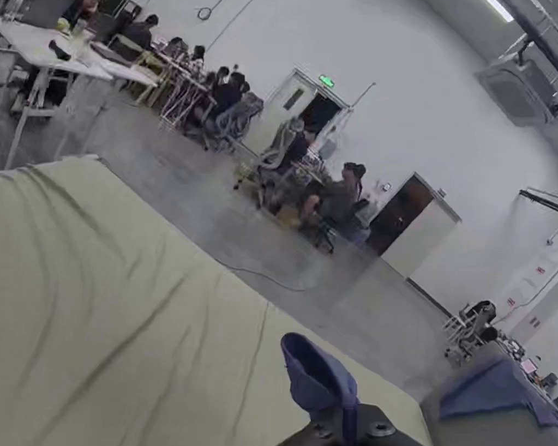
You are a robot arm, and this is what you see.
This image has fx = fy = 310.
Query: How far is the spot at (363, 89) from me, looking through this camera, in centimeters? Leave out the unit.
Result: 634.0
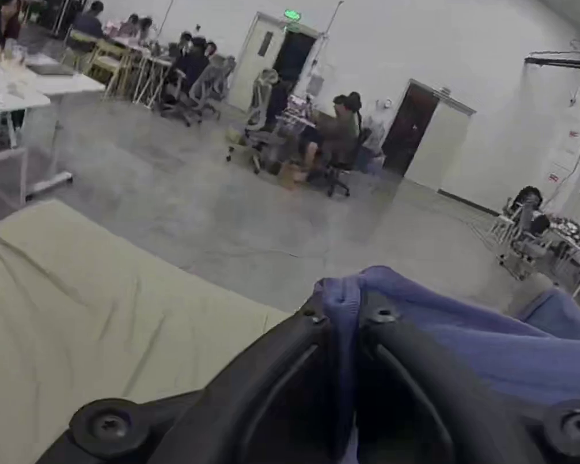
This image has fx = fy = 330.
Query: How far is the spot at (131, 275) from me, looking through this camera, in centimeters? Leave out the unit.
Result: 110.9
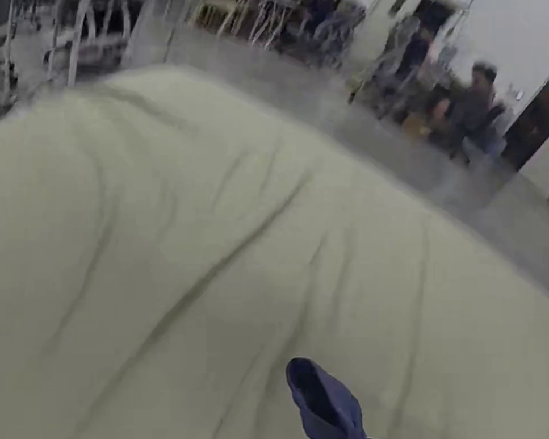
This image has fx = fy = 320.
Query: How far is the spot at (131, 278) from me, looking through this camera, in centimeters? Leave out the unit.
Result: 41.8
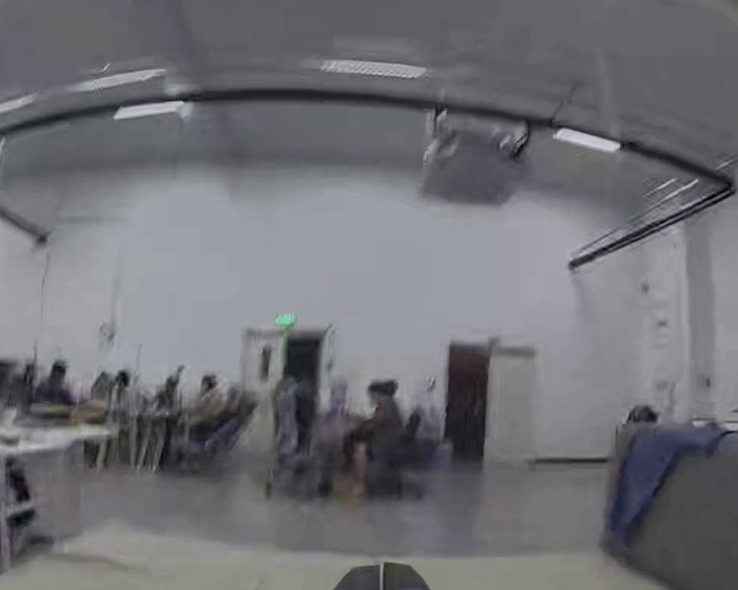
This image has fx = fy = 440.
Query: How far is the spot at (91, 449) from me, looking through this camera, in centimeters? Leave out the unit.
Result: 443.6
